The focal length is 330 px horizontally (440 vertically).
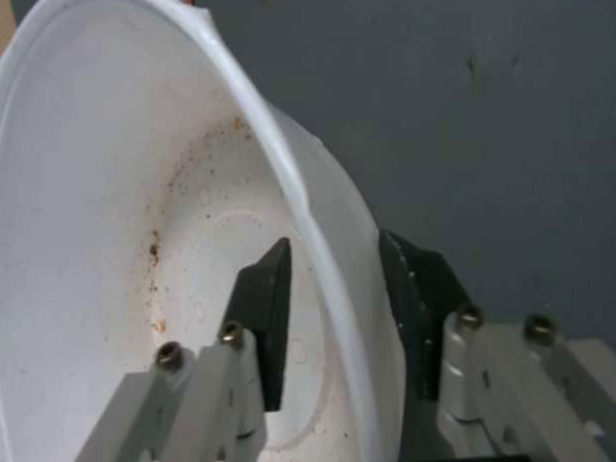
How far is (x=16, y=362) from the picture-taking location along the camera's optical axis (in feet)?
0.56

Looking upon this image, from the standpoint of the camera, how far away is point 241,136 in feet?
0.54

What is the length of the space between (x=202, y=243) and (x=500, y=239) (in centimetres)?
15.2

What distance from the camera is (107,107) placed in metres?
0.16

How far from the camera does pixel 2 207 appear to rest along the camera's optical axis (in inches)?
6.34

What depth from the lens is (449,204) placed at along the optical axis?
0.15 meters

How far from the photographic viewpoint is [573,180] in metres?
0.13

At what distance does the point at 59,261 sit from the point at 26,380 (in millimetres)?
50

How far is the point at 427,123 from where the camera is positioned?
0.15 m

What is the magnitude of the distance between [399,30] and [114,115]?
14.6cm

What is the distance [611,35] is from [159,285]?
23.4cm

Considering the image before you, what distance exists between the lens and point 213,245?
0.597ft

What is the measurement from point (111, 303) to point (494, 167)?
0.22m

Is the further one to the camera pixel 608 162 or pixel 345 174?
pixel 345 174

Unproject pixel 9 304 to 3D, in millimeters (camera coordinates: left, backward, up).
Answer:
(159, -171, -29)

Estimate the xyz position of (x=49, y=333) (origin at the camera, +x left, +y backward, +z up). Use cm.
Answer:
(14.7, -18.2, -4.4)

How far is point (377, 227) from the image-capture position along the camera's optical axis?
6.73 inches

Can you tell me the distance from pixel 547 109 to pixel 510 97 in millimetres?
14

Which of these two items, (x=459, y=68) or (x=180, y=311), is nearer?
(x=459, y=68)

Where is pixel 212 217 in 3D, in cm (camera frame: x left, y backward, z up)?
(5.3, -18.1, 0.6)
